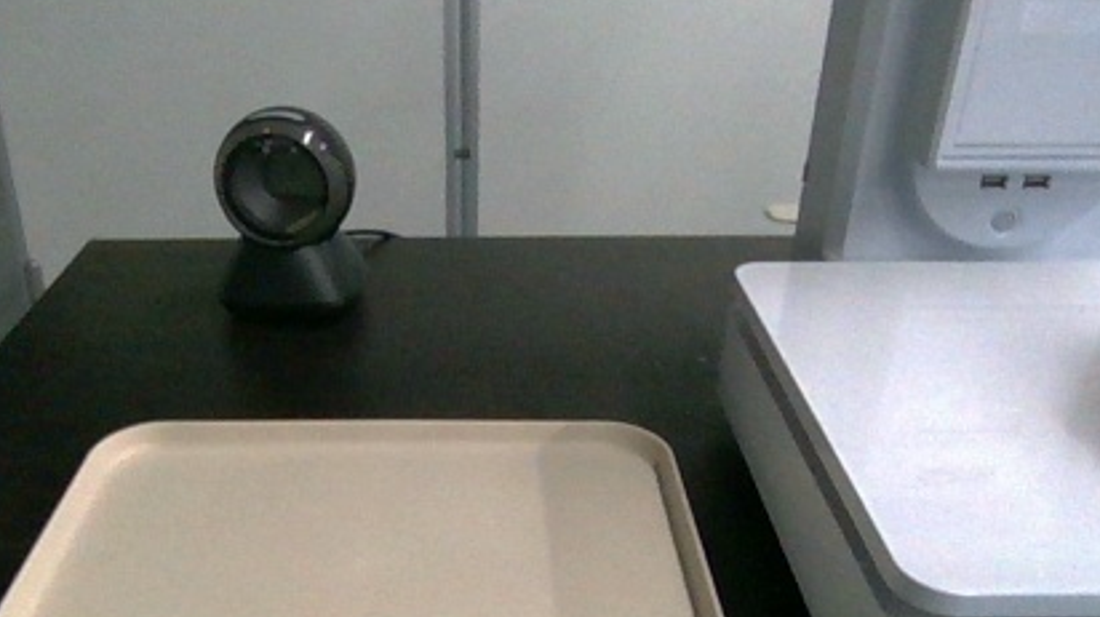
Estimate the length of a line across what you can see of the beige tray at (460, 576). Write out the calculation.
True span ≈ 30.1 cm
Opposite edges: (17, 576), (708, 576)
Span in pixels = 708 − 17 = 691 px
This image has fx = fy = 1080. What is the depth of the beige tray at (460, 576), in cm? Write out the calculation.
Depth = focal length × true span / span in pixels = 1080 × 30.1 / 691 = 47.0 cm
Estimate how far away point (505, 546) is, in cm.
50.0
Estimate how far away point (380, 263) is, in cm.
81.3
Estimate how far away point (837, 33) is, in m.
0.63
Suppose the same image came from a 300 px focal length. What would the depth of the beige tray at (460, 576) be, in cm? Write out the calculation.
Depth = focal length × true span / span in pixels = 300 × 30.1 / 691 = 13.1 cm
